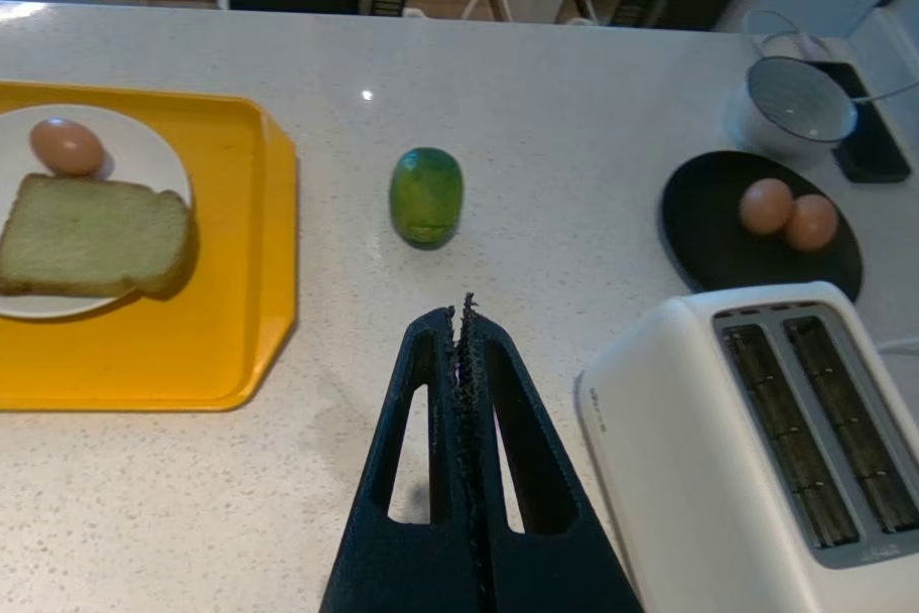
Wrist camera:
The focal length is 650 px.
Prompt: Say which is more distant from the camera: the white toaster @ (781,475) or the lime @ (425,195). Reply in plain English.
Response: From the camera's viewpoint, the farther of the white toaster @ (781,475) and the lime @ (425,195) is the lime.

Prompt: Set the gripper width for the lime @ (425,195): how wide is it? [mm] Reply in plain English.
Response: The real width of the lime @ (425,195) is roughly 60 millimetres.

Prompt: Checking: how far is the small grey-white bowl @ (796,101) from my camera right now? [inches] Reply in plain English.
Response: Measured from the camera, the small grey-white bowl @ (796,101) is 26.0 inches away.

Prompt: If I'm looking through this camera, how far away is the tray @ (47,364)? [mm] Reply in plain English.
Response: The distance between the lens and the tray @ (47,364) is 464 millimetres.

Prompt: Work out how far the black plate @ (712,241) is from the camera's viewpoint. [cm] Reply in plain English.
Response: From the lens, the black plate @ (712,241) is about 61.0 centimetres away.

